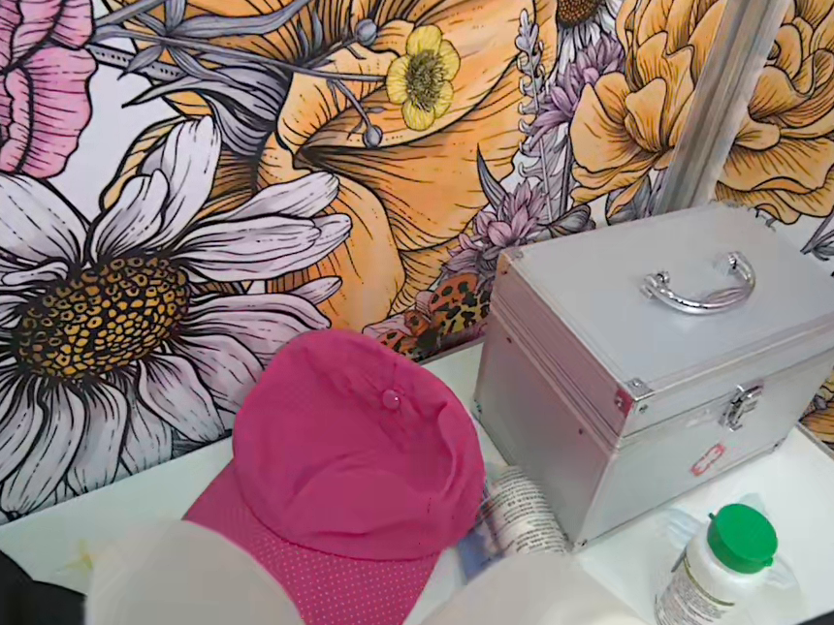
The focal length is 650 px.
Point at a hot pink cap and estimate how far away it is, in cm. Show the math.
Position in the image: (345, 493)
Edges: (236, 420), (435, 562)
Apparent size = √((435 - 236)² + (562 - 420)²) = 244 px
Actual size ≈ 18.1 cm
Distance = focal length · actual size / apparent size = 650 · 18.1 / 244 = 48.2 cm
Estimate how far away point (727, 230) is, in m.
0.552
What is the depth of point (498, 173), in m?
0.553
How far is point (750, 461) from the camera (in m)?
0.591
